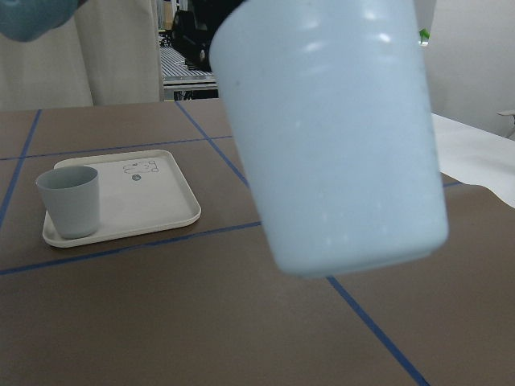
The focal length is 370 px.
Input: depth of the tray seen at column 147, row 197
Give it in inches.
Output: 25.0 in
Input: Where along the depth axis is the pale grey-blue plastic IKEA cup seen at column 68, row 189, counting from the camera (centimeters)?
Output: 47.5 cm
